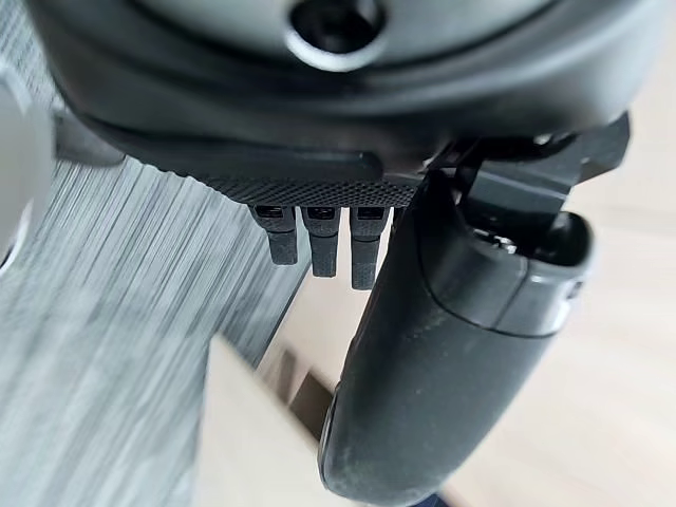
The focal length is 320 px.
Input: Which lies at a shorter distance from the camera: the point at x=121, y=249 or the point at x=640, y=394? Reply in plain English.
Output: Between the point at x=121, y=249 and the point at x=640, y=394, the one more in the foreground is the point at x=640, y=394.
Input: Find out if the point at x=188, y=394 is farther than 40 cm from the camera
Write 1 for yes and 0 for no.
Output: 1
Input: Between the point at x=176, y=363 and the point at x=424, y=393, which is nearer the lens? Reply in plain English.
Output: Between the point at x=424, y=393 and the point at x=176, y=363, the one more in the foreground is the point at x=424, y=393.
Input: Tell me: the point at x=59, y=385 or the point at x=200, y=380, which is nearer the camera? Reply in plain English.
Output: Between the point at x=59, y=385 and the point at x=200, y=380, the one more in the foreground is the point at x=59, y=385.
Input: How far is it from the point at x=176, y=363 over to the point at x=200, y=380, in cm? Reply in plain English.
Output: The direct distance between the point at x=176, y=363 and the point at x=200, y=380 works out to 8.2 cm.
